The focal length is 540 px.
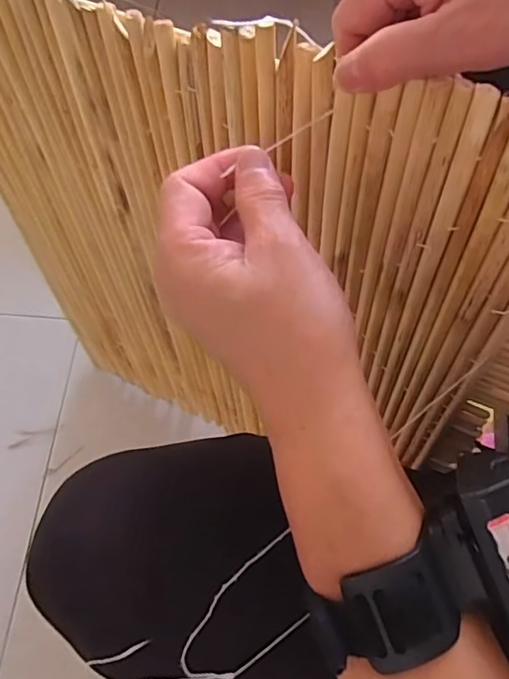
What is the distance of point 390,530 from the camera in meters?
0.19

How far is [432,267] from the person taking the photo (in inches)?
11.71

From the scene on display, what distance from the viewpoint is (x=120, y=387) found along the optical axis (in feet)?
2.44

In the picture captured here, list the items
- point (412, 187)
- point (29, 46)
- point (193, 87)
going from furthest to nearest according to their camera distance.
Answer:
point (29, 46)
point (193, 87)
point (412, 187)

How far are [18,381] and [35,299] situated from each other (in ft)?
0.40

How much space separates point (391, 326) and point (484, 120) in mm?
161

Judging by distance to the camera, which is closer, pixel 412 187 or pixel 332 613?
pixel 332 613

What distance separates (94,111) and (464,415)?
0.34 metres

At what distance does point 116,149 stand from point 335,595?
1.000 ft

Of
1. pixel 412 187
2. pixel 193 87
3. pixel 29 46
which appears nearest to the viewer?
pixel 412 187

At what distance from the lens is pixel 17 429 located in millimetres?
748

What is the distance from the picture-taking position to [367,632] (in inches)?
7.41

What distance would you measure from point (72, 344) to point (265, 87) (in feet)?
1.94

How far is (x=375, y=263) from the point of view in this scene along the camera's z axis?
31.8 centimetres

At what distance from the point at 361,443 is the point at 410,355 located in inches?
7.57

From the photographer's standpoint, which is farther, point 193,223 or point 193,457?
point 193,457

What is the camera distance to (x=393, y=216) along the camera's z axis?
283 millimetres

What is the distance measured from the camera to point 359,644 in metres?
0.19

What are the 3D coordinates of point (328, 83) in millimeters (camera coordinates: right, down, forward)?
(34, -117, 245)

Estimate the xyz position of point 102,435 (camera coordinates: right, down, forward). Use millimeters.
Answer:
(-200, 128, 725)

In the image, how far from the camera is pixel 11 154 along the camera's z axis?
0.44 metres

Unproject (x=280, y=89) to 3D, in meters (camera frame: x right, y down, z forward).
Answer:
(0.014, -0.122, 0.263)

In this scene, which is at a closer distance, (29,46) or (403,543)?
(403,543)
